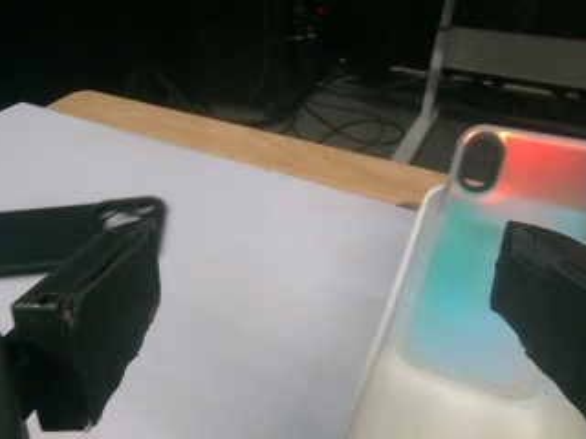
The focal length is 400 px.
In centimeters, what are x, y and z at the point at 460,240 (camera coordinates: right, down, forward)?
(9.3, 1.2, 22.2)

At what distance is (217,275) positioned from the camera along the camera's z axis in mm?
307

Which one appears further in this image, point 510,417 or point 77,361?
point 510,417

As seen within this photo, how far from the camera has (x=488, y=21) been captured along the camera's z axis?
1.388 m

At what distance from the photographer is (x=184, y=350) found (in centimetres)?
26.0

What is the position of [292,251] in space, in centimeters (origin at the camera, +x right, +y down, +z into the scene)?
(-0.1, 2.6, 32.4)

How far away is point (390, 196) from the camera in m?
0.402

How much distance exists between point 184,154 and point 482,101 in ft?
5.692

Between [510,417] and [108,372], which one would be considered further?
[510,417]

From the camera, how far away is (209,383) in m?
0.244

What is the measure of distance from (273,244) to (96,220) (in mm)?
157

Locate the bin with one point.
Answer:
(396, 310)

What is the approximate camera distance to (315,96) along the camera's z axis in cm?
190.0

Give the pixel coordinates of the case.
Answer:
(491, 255)

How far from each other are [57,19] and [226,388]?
1339 mm

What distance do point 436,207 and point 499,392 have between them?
112mm

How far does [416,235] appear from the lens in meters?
0.204

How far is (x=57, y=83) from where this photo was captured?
1.235 meters

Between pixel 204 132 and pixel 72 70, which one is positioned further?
pixel 72 70
